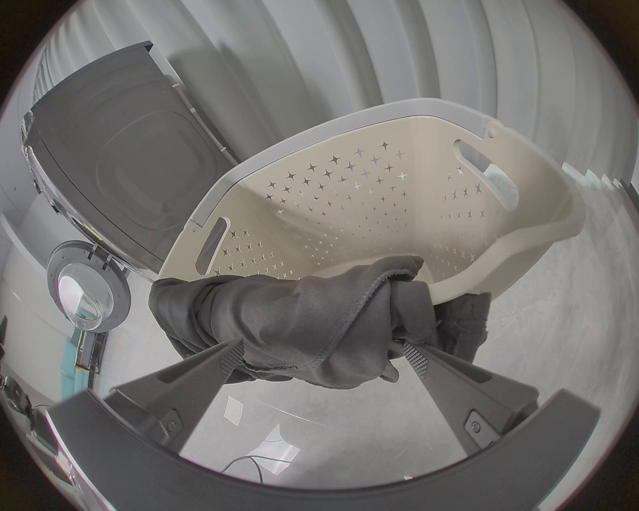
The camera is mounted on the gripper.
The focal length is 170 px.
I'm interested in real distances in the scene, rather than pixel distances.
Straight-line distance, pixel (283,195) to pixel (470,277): 0.313m.
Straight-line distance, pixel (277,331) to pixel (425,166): 0.297m.
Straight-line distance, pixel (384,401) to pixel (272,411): 0.276m.
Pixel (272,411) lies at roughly 0.334m from the camera.
